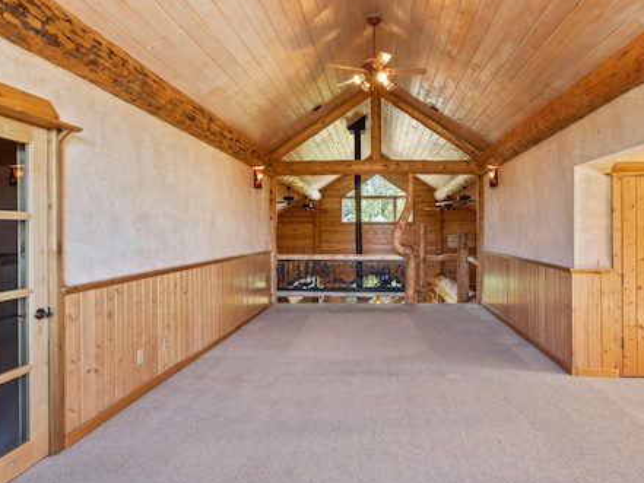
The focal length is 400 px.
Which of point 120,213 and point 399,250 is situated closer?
point 120,213

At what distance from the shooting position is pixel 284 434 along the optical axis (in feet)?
8.67

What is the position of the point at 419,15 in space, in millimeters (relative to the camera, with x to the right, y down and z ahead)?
(979, -2215, 3830)

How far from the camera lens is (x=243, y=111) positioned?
5022 mm

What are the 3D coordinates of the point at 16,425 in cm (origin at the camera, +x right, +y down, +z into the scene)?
(-167, 102, 243)

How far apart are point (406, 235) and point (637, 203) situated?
8.98m

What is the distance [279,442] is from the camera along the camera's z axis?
2535 millimetres

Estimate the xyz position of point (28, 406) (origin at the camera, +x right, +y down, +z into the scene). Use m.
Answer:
(-1.63, 0.93, 2.45)

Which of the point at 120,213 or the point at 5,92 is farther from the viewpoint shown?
the point at 120,213

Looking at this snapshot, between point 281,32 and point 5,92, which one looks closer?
point 5,92

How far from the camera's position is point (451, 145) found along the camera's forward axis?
7.05 metres

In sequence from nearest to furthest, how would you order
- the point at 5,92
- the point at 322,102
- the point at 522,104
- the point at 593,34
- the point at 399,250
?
the point at 5,92 < the point at 593,34 < the point at 522,104 < the point at 322,102 < the point at 399,250

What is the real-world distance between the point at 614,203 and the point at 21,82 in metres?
4.42

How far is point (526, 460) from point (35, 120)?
3.35 m

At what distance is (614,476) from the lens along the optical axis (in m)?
1.99

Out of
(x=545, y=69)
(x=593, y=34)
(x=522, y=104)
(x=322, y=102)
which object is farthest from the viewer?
(x=322, y=102)

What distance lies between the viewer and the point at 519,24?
10.1 ft

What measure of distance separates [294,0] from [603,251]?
3587 mm

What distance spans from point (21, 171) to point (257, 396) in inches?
85.6

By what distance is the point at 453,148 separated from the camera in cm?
735

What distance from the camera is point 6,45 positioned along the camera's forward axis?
2280mm

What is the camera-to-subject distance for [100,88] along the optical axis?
9.69 feet

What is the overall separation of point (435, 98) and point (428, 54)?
122 centimetres
